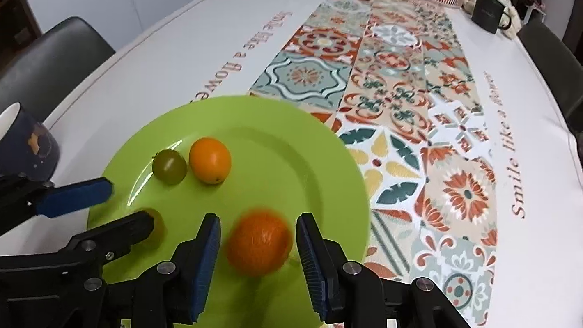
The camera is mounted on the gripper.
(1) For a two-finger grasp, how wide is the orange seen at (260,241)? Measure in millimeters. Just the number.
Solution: 34
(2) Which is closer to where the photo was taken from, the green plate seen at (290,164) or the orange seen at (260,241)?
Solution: orange
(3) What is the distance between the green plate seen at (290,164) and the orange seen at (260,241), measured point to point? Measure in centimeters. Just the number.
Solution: 8.7
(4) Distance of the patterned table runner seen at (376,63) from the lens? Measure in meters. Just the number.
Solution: 0.293
